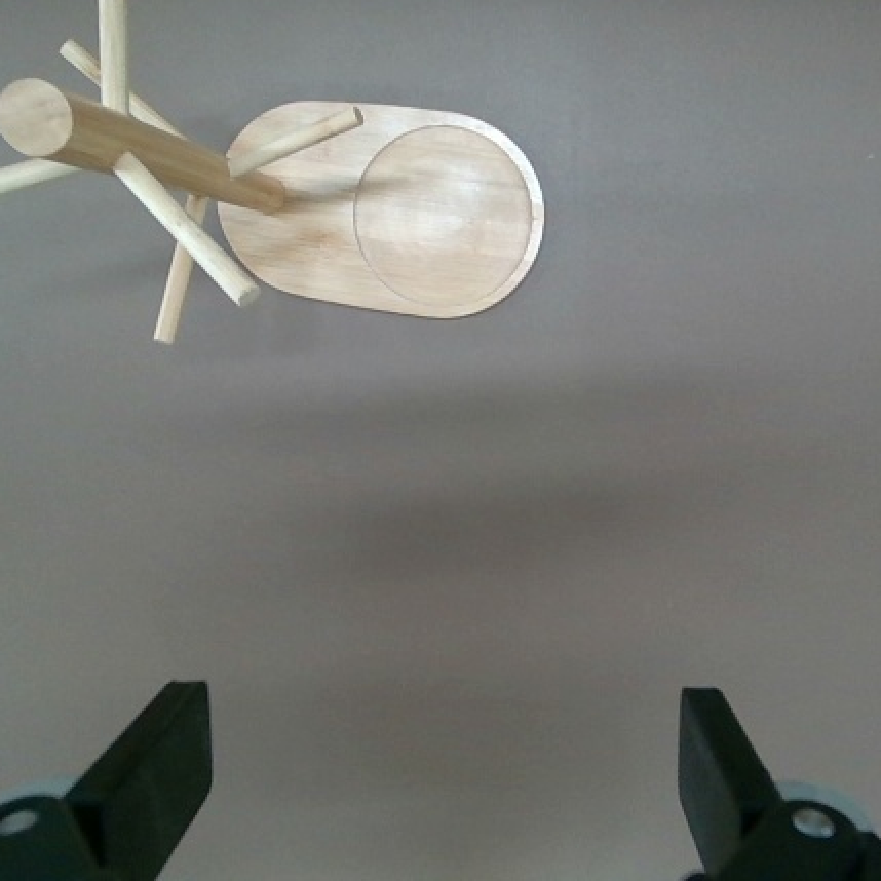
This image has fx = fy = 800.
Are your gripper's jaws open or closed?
Wide open
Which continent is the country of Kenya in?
Kenya is in Africa.
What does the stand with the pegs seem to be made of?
It seems to be made of light-coloured wood.
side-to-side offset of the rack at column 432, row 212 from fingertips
Taken left-right from the claw, the rack at column 432, row 212 is located 3.6 centimeters left.
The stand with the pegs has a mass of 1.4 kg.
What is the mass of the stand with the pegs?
The stand has a mass of 1.4 kg.
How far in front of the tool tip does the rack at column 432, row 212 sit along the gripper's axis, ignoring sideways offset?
Looking down the gripper's axis, the fingertips are behind the rack at column 432, row 212 by 38.8 centimeters.
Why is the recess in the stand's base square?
It's actually round.
